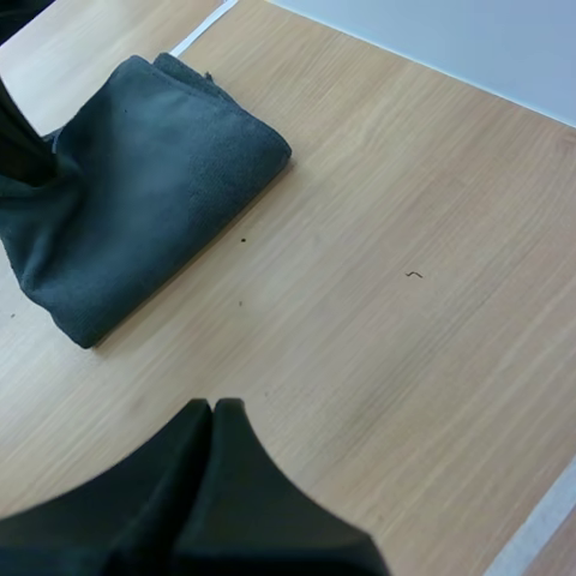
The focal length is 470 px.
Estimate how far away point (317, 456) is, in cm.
26.0
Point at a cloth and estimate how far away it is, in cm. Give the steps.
Location: (163, 159)
Opposite edges: (19, 281), (225, 93)
Size in the image = √((225 − 19)² + (281 − 93)²) = 279 px
Physical size ≈ 20.5 cm
Distance from the camera = focal length × physical size / size in the image = 470 × 20.5 / 279 = 34.5 cm
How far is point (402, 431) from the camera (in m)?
0.254
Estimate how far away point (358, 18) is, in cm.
39.7
